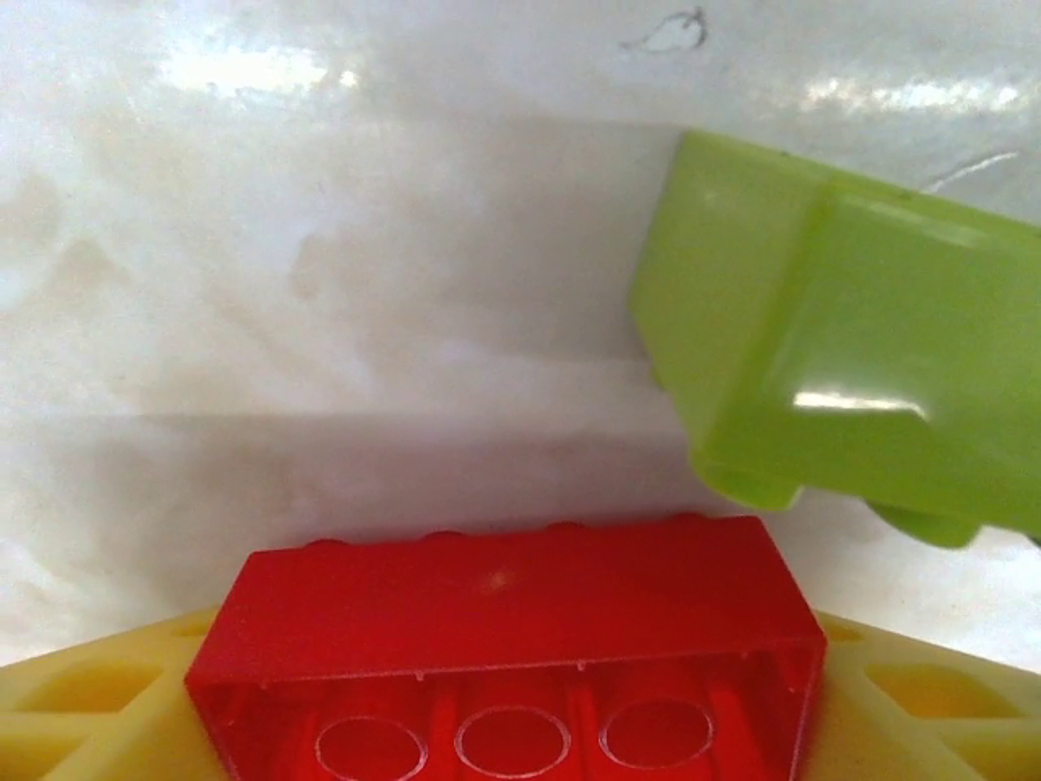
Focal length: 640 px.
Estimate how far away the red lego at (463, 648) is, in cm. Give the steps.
Actual size ≈ 6.5 cm
Edges: (202, 648), (823, 648)
Size in the image = 823 - 202 = 621 px
Depth = focal length * actual size / size in the image = 640 * 6.5 / 621 = 6.7 cm
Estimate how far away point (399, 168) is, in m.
0.063
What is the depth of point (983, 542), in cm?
8.5
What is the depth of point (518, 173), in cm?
6.4
